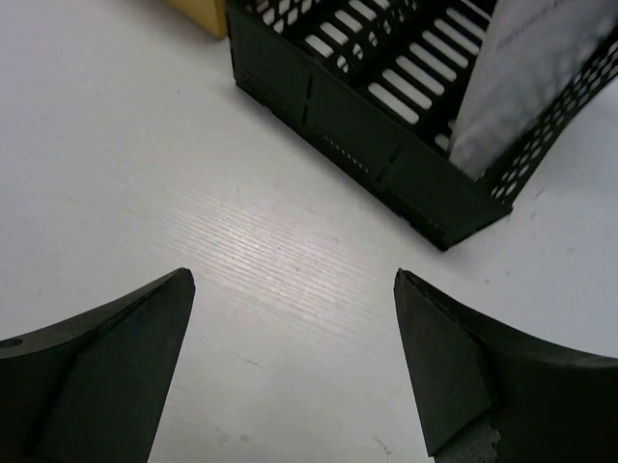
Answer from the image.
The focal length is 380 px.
<question>Please determine whether the point at (x=136, y=352) is closer to the camera than the point at (x=407, y=386). (Y/N)</question>
<answer>Y</answer>
<question>What's the depth of the point at (x=123, y=270) in this frame? Reply in plain English.</question>
<answer>I'd say 0.299 m.</answer>
<question>Please identify which of the point at (x=502, y=144) and the point at (x=378, y=120) is nearest the camera. Reply in plain English.</question>
<answer>It's the point at (x=378, y=120).</answer>
<question>Range to the point at (x=206, y=220)? Reply in plain English.</question>
<answer>About 0.318 m from the camera.</answer>
